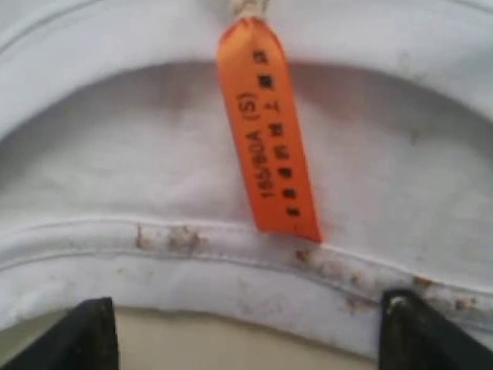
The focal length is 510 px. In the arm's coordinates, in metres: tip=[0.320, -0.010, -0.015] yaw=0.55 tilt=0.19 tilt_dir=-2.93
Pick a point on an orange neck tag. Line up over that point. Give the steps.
Orange neck tag: pixel (269, 125)
Where the gripper would land: (254, 315)
Gap right in the image ≈ 0.004 m
Gap up in the image ≈ 0.049 m
Image right, in the arm's axes = (cos(yaw), sin(yaw)) = (cos(0.55), sin(0.55)) = (0.853, 0.523)
Image up, in the arm's axes = (-sin(yaw), cos(yaw)) = (-0.523, 0.853)
Move = gap right · image right + gap up · image up = 0.004 · (0.853, 0.523) + 0.049 · (-0.523, 0.853) = (-0.022, 0.044) m
Goal = tip + move = (0.320, -0.010) + (-0.022, 0.044) = (0.298, 0.034) m
Distance to move = √((-0.022)² + 0.044²) = 0.049 m
Lined up to begin with (within 0.02 m)? 0.049 ≥ 0.02, so no
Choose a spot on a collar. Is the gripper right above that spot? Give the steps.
Collar: pixel (221, 273)
Where the gripper would land: (254, 315)
Gap right in the image ≈ -0.008 m
Gap up in the image ≈ 0.011 m
Image right, in the arm's axes = (cos(yaw), sin(yaw)) = (cos(0.55), sin(0.55)) = (0.853, 0.523)
Image up, in the arm's axes = (-sin(yaw), cos(yaw)) = (-0.523, 0.853)
Move = gap right · image right + gap up · image up = -0.008 · (0.853, 0.523) + 0.011 · (-0.523, 0.853) = (-0.013, 0.005) m
Goal = tip + move = (0.320, -0.010) + (-0.013, 0.005) = (0.307, -0.005) m
Distance to move = √((-0.013)² + 0.005²) = 0.014 m
Lined up (within 0.02 m)? 0.014 < 0.02, so yes
